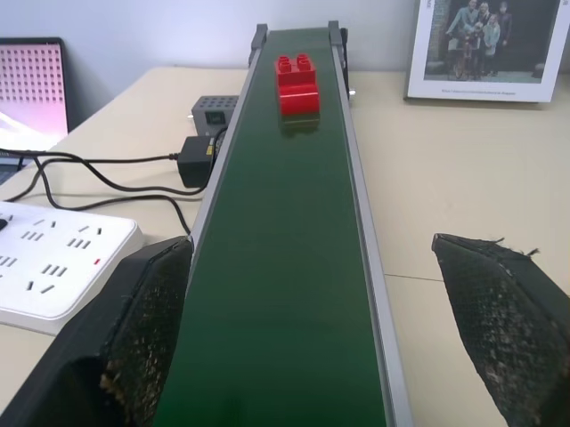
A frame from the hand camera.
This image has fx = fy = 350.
### Estimate, in the real 3D scene, the distance from the surface at column 471, row 320 to the surface at column 339, row 269. Use m. Roughly is fine.
About 0.10 metres.

### Estimate, in the real 3D scene, the distance from the surface at column 537, row 105 to the surface at column 133, row 297. Use m. Roughly is fine.
About 0.55 metres.

### Estimate, in the real 3D scene, the distance from the surface at column 121, row 297 to the surface at column 185, row 213. Use m. Roughly is fine.
About 0.28 metres.

### Is the surface at column 537, row 105 in front of the surface at column 185, row 213, as seen from the camera? Yes or no?
No.

